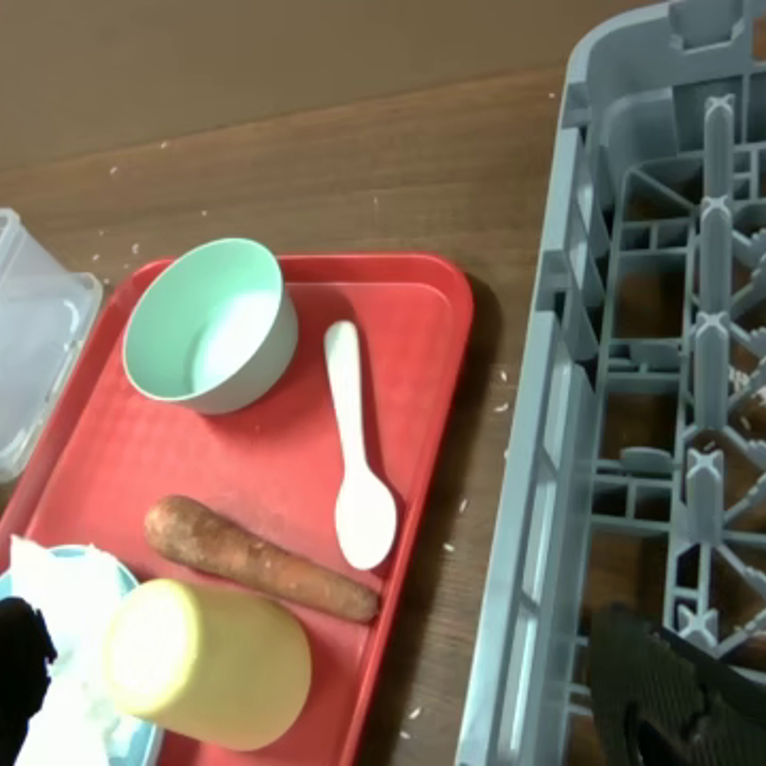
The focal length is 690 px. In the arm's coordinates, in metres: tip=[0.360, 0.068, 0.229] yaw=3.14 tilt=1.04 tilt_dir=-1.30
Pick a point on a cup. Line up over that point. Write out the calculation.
Cup: pixel (209, 664)
Spot straight below the gripper: (537, 734)
Error right in the image ~ -0.124 m
Error up in the image ~ 0.028 m
Image right, in the arm's axes = (cos(yaw), sin(yaw)) = (cos(3.14), sin(3.14)) = (-1.000, 0.002)
Image up, in the arm's axes = (-sin(yaw), cos(yaw)) = (-0.002, -1.000)
Move = error right * image right + error up * image up = -0.124 * (-1.000, 0.002) + 0.028 * (-0.002, -1.000) = (0.124, -0.028) m
Target = tip + move = (0.360, 0.068) + (0.124, -0.028) = (0.484, 0.040) m
Length of the move = sqrt(0.124**2 + (-0.028)**2) = 0.127 m
Already lined up (within 0.02 m)? 0.127 >= 0.02, so no
